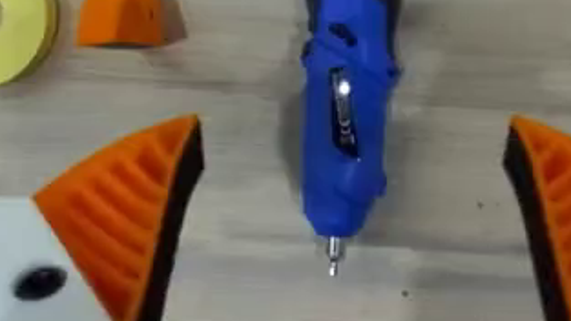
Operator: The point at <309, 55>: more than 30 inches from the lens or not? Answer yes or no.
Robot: no
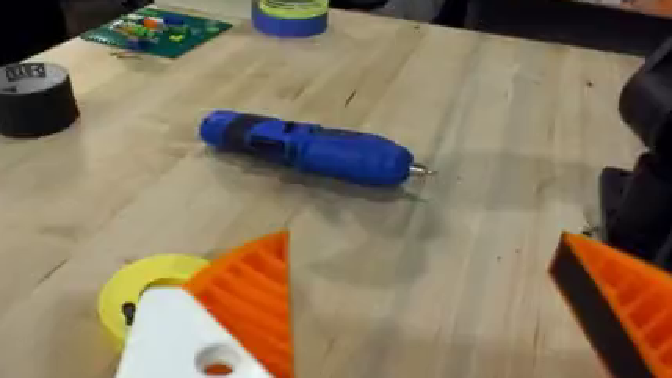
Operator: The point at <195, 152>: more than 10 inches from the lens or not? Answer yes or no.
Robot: yes
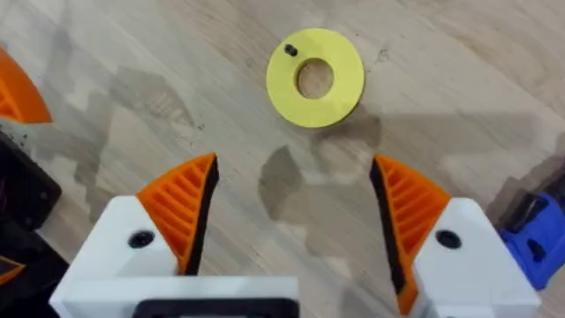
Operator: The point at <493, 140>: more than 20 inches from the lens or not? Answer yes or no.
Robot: no
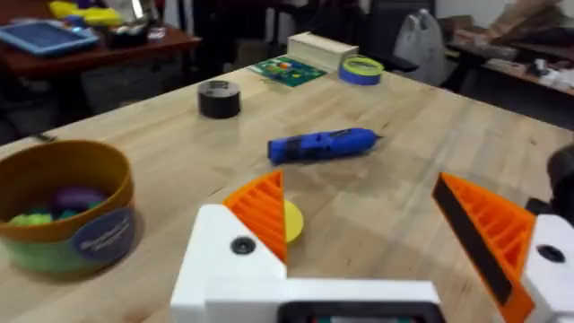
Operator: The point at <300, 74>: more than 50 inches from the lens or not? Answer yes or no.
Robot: no
